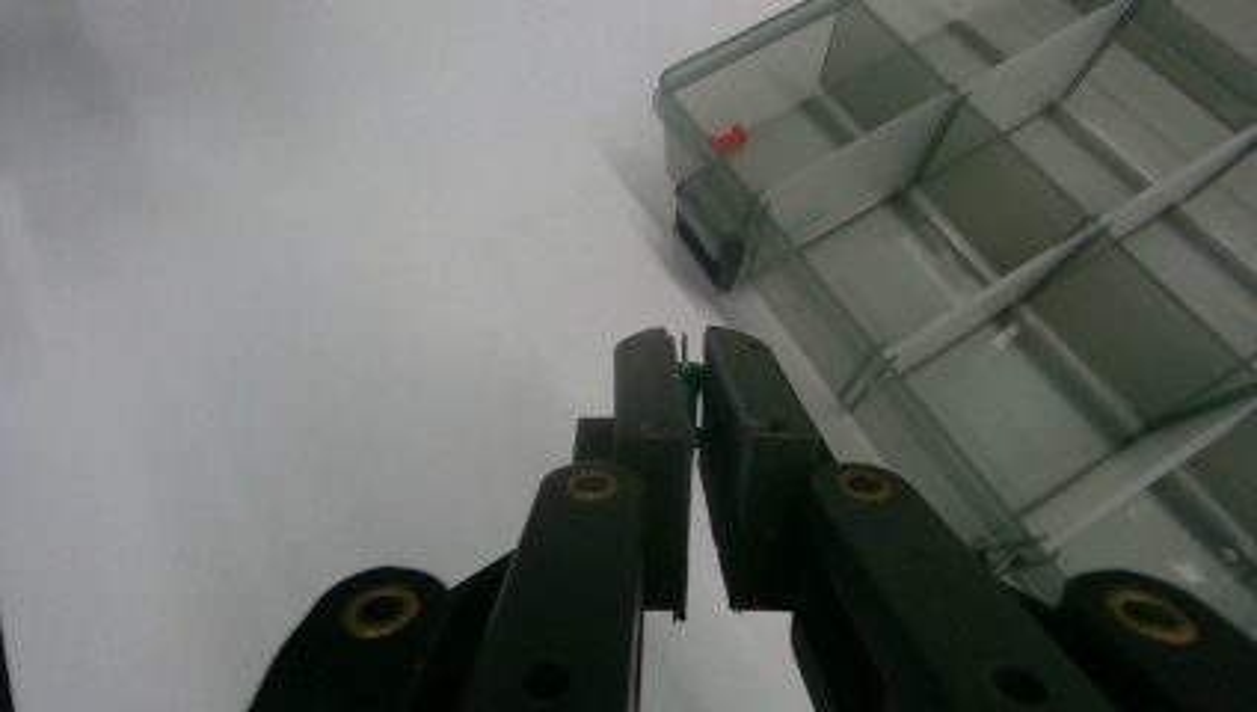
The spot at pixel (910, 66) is 4 centimetres above the table.
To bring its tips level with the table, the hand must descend 7 centimetres.
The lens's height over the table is 18 centimetres.
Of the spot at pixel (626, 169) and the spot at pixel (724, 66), the spot at pixel (626, 169) is lower.
